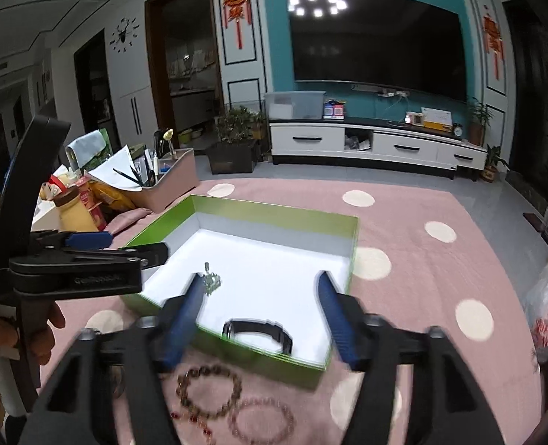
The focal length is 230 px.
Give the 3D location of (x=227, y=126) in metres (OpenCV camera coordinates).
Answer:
(-0.410, -0.854, 1.893)

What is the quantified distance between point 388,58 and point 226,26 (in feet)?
4.92

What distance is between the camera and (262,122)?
1905 mm

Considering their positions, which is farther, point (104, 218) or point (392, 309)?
point (104, 218)

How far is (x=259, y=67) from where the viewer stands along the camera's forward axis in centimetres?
174.0

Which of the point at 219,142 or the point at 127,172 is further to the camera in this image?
the point at 219,142

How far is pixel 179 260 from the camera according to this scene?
34.4cm

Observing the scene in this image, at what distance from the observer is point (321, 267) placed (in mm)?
316

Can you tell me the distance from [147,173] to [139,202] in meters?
0.07

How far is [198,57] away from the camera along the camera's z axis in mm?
3164

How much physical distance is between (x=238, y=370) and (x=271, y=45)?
2.23 metres

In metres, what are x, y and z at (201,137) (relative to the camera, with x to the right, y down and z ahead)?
(-1.150, -1.353, 3.350)

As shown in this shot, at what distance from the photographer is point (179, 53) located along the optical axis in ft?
10.15

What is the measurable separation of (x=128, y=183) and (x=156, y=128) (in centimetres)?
240.9

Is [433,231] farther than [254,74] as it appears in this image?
No

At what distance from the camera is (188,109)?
9.715 ft

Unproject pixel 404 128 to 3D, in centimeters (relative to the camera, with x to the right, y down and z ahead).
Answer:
(105.9, -74.5, 151.5)

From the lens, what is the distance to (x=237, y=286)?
0.966 ft

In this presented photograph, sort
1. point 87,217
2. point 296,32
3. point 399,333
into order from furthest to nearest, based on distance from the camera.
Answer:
1. point 296,32
2. point 87,217
3. point 399,333

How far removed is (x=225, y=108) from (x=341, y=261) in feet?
7.08

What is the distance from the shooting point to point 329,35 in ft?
4.67

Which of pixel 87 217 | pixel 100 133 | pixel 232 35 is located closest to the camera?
pixel 87 217

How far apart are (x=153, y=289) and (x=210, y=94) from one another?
158.44 inches
